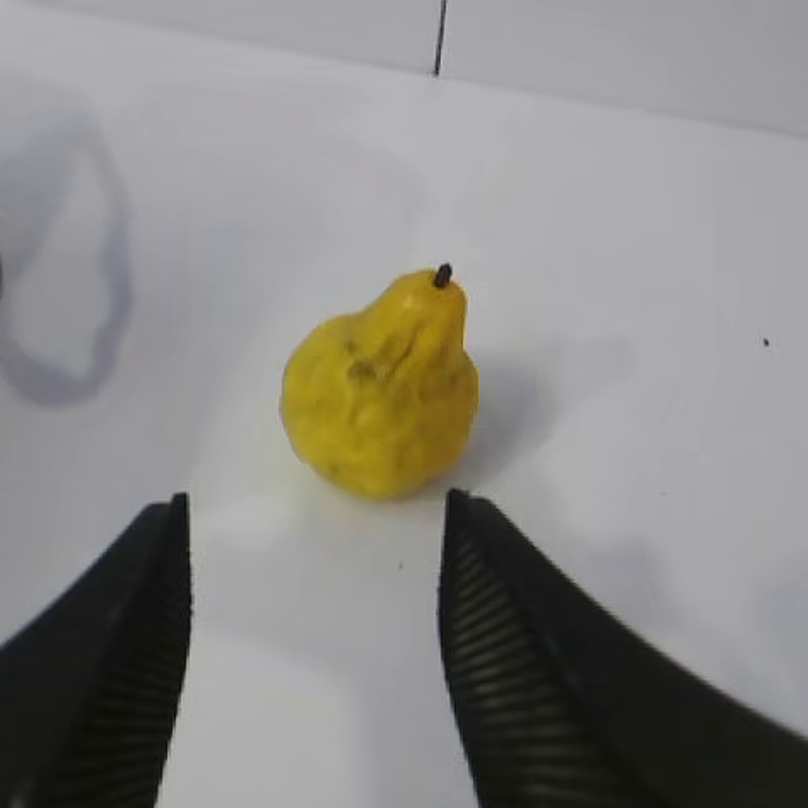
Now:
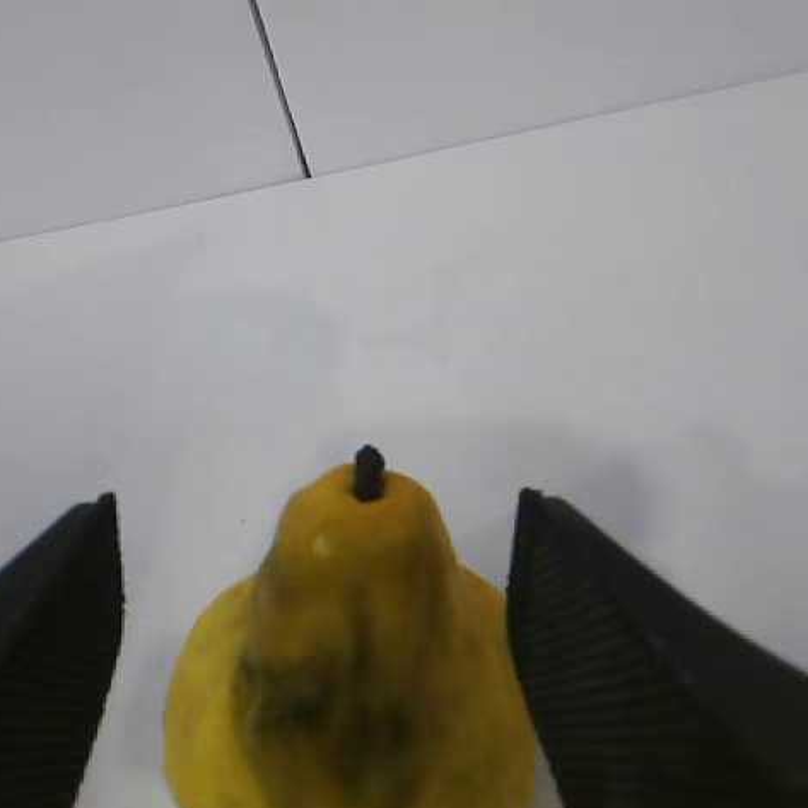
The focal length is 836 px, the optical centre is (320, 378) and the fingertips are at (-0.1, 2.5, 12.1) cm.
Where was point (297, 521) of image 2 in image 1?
[401, 287]
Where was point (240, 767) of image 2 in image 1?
[334, 387]
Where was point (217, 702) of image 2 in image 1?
[328, 358]
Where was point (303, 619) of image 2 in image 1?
[388, 329]
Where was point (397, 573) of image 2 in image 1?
[438, 323]
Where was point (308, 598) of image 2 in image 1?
[394, 321]
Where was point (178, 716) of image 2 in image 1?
[300, 363]
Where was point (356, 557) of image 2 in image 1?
[422, 311]
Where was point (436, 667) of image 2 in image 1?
[435, 374]
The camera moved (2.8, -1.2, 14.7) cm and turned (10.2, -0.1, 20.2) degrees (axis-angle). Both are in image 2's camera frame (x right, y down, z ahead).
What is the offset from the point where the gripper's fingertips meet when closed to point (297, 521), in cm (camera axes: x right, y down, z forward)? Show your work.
Match in image 1: (401, 287)
Lens distortion: small
With the camera's turn undone = (401, 287) rotated by (-10.2, 0.1, -20.2) degrees = (392, 411)
Shift in y = 411 - 521 = -110 px
Pixels from centre = 411 - 378 = 33 px
Depth = (focal length · move down - pixels from centre · move ahead) / shift = (836 · (-1.2) - 33 · 14.7) / (-110) = (-1003.2 - 485.1) / (-110) = -1488.3 / (-110) = 13.5 cm
Right of the camera = (x - centre x) · depth / focal length = (297 - 320) · 13.5 / 836 = -0.4 cm
Down from the camera = (y - centre y) · depth / focal length = (521 - 378) · 13.5 / 836 = 2.3 cm
Offset = (right, down, depth) - fingertips = (-0.4, 2.3, 13.5) - (-0.1, 2.5, 12.1) = (-0.3, -0.2, 1.4) cm
Is that point where the fingertips would close? maybe
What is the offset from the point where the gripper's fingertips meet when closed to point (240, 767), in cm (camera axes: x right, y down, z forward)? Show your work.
Match in image 1: (334, 387)
Lens distortion: small
With the camera's turn undone = (334, 387) rotated by (-10.2, 0.1, -20.2) degrees = (364, 529)
Shift in y = 529 - 767 = -238 px
Pixels from centre = 529 - 378 = 151 px
Depth = (focal length · move down - pixels from centre · move ahead) / shift = (836 · (-1.2) - 151 · 14.7) / (-238) = (-1003.2 - 2219.7) / (-238) = -3222.9 / (-238) = 13.5 cm
Right of the camera = (x - centre x) · depth / focal length = (240 - 320) · 13.5 / 836 = -1.3 cm
Down from the camera = (y - centre y) · depth / focal length = (767 - 378) · 13.5 / 836 = 6.3 cm
Offset = (right, down, depth) - fingertips = (-1.3, 6.3, 13.5) - (-0.1, 2.5, 12.1) = (-1.2, 3.8, 1.4) cm
Is that point where the fingertips would close? no
